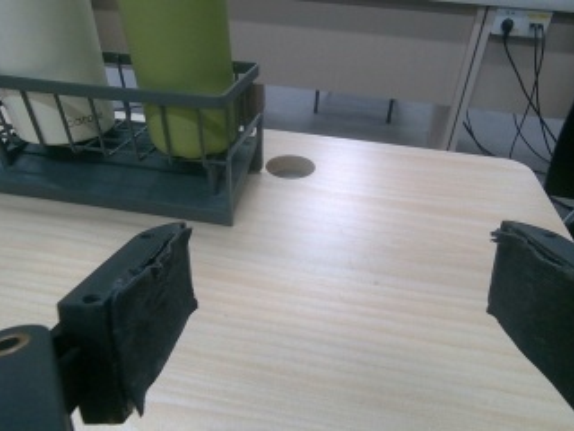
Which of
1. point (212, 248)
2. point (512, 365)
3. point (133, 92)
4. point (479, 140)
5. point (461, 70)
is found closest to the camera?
point (512, 365)

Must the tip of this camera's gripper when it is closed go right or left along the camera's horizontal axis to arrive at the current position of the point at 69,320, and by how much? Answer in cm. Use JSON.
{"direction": "left", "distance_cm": 5.0}

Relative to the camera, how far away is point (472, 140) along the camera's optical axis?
193.0cm

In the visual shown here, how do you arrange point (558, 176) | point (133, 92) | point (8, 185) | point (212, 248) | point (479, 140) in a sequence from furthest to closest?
point (479, 140) > point (558, 176) > point (8, 185) > point (212, 248) > point (133, 92)

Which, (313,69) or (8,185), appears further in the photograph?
(313,69)

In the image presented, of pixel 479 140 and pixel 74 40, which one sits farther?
pixel 479 140

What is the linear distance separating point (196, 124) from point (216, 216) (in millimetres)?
71

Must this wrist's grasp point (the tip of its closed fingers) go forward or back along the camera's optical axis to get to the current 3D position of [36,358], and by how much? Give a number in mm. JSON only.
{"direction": "back", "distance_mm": 55}

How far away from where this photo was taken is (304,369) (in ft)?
0.692

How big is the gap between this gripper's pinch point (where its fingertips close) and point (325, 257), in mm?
174

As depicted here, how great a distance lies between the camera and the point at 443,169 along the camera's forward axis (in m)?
0.393

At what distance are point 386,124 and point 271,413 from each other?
6.927 ft

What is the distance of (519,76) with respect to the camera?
134.1 cm

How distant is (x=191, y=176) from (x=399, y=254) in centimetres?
17.9

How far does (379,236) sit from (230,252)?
11.6 cm

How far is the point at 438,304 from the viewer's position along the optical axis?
24.9 centimetres

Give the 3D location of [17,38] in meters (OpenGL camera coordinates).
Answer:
(-0.181, 0.119, -0.269)

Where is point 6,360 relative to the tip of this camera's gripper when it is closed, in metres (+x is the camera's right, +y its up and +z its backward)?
(-0.054, -0.012, 0.055)

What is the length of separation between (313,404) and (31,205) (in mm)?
280

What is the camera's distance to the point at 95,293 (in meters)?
0.066

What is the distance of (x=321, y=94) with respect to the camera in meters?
2.476

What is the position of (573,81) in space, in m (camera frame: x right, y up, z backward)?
(1.011, 0.473, -1.320)

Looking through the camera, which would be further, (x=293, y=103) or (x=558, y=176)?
(x=293, y=103)

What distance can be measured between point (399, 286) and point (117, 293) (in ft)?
0.734

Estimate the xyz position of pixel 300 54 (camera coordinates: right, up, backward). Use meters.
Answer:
(0.053, 0.614, -1.488)

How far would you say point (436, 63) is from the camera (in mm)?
1401

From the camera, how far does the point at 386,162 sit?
404 millimetres
